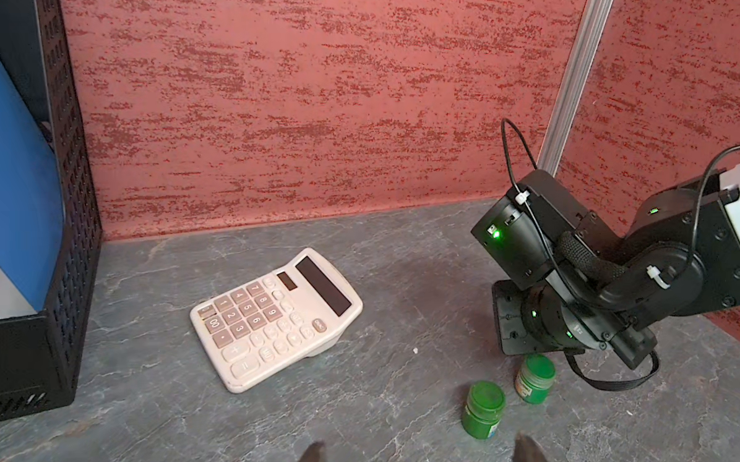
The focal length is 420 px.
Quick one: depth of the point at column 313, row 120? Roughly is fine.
62 cm.
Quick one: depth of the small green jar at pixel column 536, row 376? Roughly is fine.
40 cm.
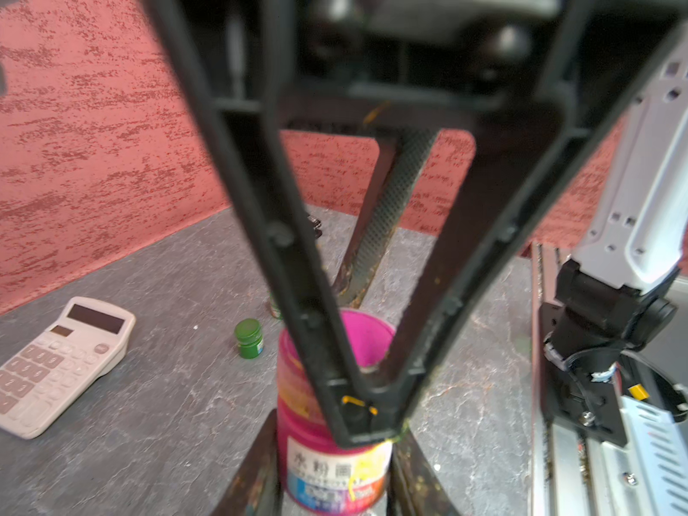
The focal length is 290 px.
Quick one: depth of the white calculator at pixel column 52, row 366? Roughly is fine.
33 cm.
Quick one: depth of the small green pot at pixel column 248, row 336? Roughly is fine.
36 cm.
